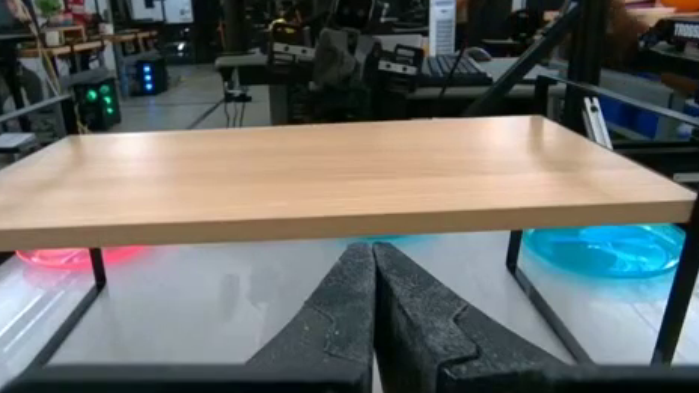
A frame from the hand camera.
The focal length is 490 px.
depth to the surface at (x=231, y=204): 254 mm
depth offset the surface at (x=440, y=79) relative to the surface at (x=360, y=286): 995 mm
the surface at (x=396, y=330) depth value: 79 mm
